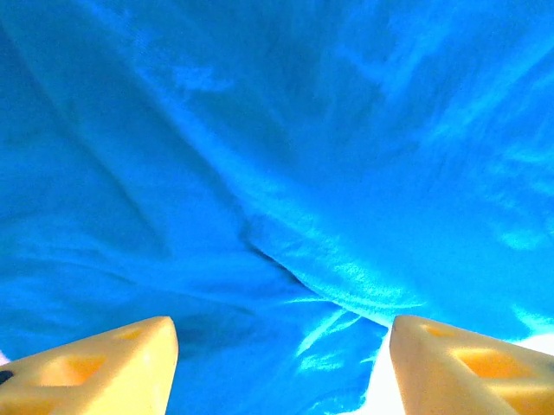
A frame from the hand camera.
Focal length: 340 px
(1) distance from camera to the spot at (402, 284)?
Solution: approx. 17.0 centimeters
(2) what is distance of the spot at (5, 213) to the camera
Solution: approx. 10.4 centimeters
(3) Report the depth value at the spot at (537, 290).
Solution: approx. 24.0 centimeters
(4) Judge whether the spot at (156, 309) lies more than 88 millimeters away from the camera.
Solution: yes
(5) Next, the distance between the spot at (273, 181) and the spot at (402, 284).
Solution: approx. 9.1 centimeters
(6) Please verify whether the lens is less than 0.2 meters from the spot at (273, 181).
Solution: yes
